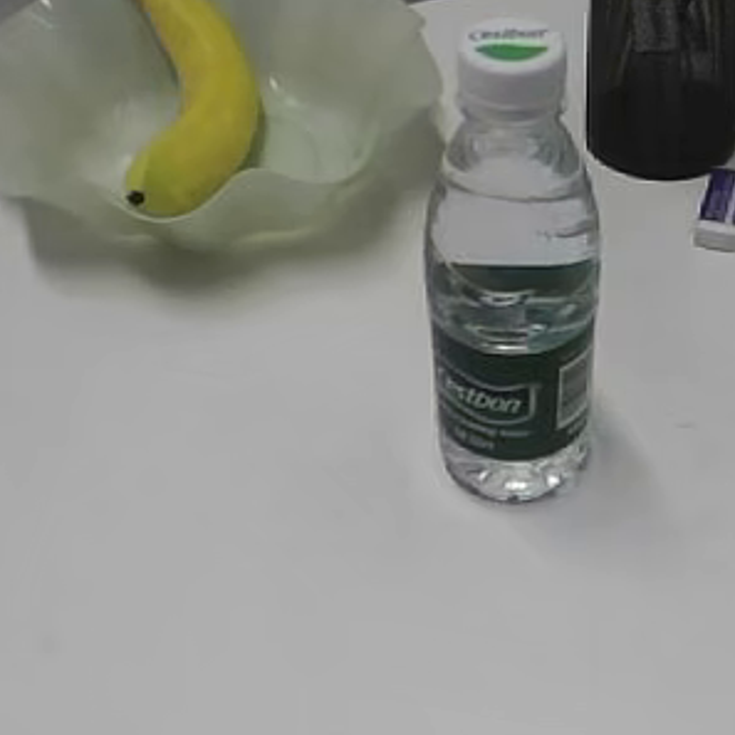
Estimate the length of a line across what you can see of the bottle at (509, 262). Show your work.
True size: about 5.4 cm
Endpoints: (426, 262), (600, 262)
Size in the image = 600 - 426 = 174 px
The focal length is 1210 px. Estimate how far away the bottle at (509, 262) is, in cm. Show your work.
Depth = focal length * true size / size in the image = 1210 * 5.4 / 174 = 37.6 cm
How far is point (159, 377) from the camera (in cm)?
49.8
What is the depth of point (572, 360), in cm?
40.8
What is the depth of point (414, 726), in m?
0.396
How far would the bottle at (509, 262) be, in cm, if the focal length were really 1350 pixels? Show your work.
Depth = focal length * true size / size in the image = 1350 * 5.4 / 174 = 41.9 cm
